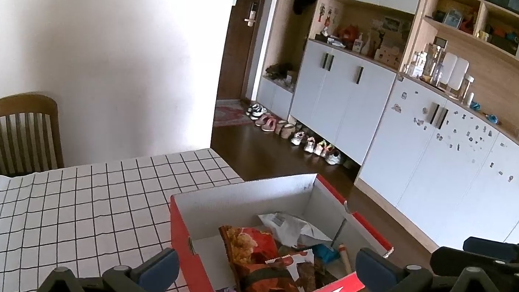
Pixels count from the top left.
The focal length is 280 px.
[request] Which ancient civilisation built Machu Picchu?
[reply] The Inca
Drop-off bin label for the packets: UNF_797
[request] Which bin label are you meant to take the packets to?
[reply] Bin UNF_797
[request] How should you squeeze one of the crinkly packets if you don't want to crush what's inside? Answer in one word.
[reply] Gently
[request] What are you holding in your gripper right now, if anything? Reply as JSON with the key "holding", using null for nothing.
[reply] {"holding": null}
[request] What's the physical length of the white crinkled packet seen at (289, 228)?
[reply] Around 4.6 in, longest side.
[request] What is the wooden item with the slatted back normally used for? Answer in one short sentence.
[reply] It is a chair, used for sitting on.
